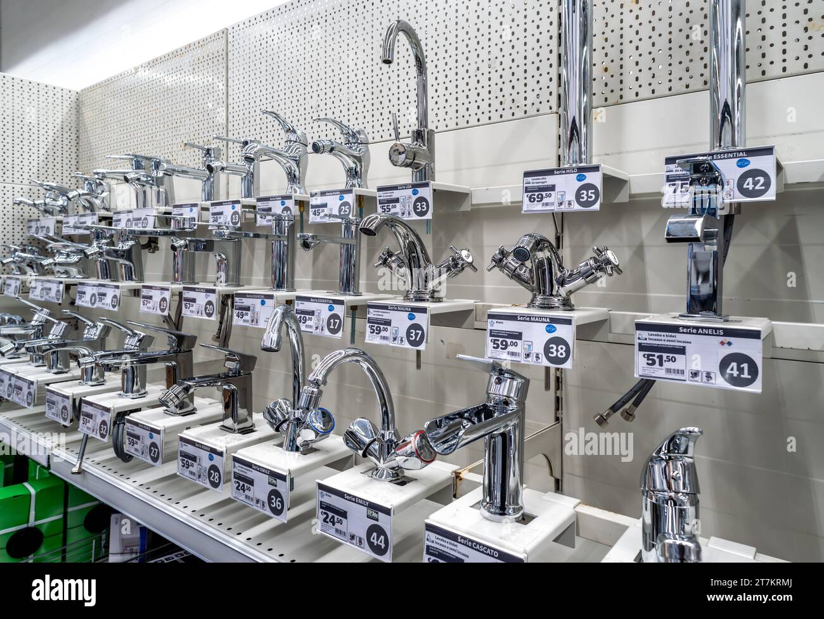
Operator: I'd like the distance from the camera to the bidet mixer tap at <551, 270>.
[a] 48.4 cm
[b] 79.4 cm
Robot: b
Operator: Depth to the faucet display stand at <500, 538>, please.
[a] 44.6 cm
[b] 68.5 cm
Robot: b
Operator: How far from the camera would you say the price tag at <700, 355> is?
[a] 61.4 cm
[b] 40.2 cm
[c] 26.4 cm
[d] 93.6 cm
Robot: a
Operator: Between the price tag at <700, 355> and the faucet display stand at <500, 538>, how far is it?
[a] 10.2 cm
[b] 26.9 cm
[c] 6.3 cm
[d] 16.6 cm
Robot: b
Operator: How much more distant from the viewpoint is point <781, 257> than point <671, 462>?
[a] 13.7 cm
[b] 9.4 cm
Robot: a
